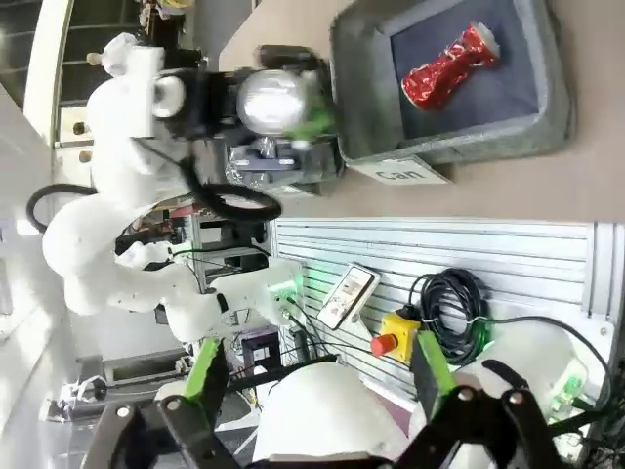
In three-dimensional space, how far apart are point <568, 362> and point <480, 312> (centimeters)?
16.9 centimetres
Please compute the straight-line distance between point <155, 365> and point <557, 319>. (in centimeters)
650.2 centimetres
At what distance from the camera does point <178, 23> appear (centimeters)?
451.1 centimetres
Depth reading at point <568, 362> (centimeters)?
35.3 centimetres
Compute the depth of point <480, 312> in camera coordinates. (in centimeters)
49.6 centimetres
